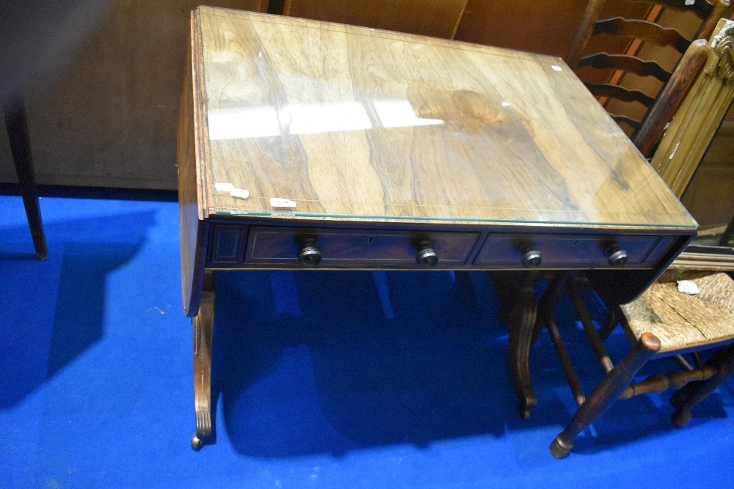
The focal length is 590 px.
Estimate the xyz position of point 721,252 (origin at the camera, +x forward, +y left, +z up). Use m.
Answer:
(2.12, -1.28, -0.03)

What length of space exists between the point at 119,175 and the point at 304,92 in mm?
1073

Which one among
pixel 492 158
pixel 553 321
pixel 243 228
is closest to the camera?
pixel 243 228

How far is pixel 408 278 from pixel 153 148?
3.67ft

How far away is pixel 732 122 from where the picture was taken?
2.30m

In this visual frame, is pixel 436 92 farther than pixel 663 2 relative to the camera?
No

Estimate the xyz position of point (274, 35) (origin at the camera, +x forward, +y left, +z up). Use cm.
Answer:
(171, 27, 61)

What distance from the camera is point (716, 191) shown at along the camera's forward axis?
2.34 m

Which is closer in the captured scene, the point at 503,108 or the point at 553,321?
the point at 503,108

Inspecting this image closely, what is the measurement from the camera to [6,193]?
214 cm

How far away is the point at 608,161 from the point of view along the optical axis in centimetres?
169

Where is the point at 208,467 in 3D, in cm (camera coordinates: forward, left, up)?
(164, 44, -62)

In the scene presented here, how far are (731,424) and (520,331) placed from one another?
954mm

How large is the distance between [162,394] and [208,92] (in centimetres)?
92

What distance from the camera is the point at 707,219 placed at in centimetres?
230

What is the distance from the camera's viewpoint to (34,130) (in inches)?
80.7

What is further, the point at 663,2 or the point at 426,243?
the point at 663,2

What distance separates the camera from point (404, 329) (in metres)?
2.20

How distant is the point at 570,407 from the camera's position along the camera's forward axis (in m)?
2.13

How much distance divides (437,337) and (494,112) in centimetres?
89

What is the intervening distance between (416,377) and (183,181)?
1.04 metres

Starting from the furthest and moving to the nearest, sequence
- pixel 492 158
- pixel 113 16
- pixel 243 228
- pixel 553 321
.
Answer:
pixel 553 321 → pixel 113 16 → pixel 492 158 → pixel 243 228

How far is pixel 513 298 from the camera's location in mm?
2232
